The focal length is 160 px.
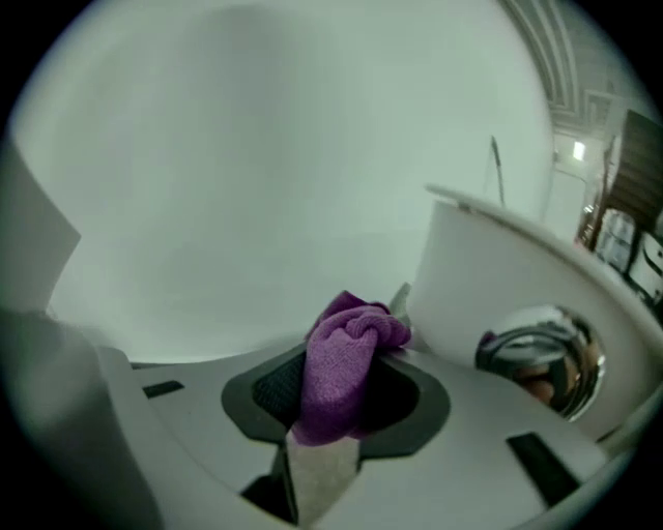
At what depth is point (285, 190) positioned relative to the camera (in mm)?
255

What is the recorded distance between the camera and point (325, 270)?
0.356 metres

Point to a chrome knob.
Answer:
(539, 353)

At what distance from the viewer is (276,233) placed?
11.14 inches

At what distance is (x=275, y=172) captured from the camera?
23.4 cm

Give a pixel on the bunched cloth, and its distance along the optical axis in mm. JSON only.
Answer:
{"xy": [347, 363], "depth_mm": 78}

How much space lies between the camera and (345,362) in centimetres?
7.8

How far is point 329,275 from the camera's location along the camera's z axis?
0.366 metres

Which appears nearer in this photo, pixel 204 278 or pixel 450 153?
pixel 204 278

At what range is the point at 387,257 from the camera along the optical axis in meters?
0.401

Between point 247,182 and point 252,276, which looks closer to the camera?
point 247,182

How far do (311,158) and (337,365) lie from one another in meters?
0.296

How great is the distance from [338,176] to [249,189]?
16.1cm

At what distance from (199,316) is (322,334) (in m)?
0.375

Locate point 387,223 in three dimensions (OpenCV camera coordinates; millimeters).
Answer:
(129, -101, 353)

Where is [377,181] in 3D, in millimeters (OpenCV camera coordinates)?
(92, -177, 300)

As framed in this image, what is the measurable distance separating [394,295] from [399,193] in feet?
1.009

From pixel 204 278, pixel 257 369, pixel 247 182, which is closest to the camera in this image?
pixel 257 369

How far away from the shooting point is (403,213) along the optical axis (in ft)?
1.168
